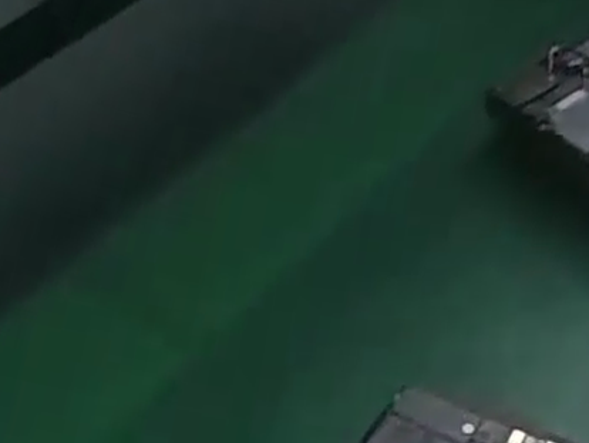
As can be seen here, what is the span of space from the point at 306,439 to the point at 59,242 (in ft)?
1.05

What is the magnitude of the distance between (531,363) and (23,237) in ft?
1.33

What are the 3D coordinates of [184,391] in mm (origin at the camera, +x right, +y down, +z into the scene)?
(-57, 89, 533)

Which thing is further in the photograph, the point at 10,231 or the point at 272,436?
the point at 10,231

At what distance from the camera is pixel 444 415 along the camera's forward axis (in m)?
0.44

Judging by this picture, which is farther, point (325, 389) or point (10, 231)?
point (10, 231)

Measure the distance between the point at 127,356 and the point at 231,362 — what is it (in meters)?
0.06

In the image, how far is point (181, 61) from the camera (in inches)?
32.71

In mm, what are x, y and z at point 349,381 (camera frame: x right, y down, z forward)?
(29, 83, 525)

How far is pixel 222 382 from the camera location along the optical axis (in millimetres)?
533

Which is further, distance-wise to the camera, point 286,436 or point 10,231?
point 10,231

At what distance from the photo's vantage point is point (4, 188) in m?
0.74

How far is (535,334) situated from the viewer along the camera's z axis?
0.51 meters

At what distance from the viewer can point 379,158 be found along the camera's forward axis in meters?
0.65

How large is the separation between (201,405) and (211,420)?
1.2 centimetres

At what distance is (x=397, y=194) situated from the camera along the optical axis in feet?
2.02

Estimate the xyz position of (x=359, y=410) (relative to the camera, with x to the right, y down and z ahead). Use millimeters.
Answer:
(33, 97, 516)

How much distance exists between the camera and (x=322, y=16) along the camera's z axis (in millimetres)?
860

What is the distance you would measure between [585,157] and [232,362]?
0.22 meters

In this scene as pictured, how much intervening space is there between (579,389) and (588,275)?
5.9cm

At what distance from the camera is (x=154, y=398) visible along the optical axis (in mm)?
536
